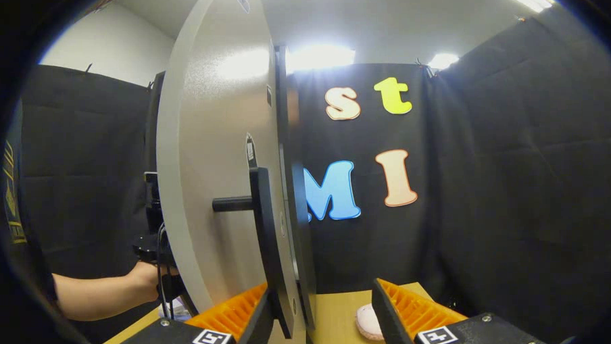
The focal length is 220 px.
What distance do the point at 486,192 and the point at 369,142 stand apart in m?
0.630

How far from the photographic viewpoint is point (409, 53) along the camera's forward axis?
1.207 m

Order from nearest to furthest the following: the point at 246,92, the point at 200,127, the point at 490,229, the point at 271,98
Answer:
the point at 200,127 < the point at 246,92 < the point at 271,98 < the point at 490,229

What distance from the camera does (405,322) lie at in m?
0.069

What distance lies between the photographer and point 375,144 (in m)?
1.044

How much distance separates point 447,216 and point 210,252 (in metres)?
1.038

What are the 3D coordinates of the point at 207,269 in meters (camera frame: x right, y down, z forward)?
(-0.061, 0.065, 0.109)

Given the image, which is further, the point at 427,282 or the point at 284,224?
the point at 427,282

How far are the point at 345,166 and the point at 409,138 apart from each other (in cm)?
38.8

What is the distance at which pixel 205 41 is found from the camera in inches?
4.79

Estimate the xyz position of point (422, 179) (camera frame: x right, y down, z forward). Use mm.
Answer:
(569, 34, 944)

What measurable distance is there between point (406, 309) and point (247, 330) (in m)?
0.083

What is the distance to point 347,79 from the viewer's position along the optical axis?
1.196 m

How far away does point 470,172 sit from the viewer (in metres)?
0.757

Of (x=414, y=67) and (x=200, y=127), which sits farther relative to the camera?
(x=414, y=67)

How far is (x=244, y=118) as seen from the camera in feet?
0.744

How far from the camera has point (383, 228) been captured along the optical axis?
0.921m

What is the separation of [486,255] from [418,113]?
0.896 metres

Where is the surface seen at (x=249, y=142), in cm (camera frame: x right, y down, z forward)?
(-6.3, -3.8, 23.5)

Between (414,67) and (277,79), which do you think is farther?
(414,67)

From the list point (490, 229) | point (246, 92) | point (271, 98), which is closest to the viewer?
point (246, 92)

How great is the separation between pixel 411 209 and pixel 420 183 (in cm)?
15.0

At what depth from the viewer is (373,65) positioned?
1.183 m
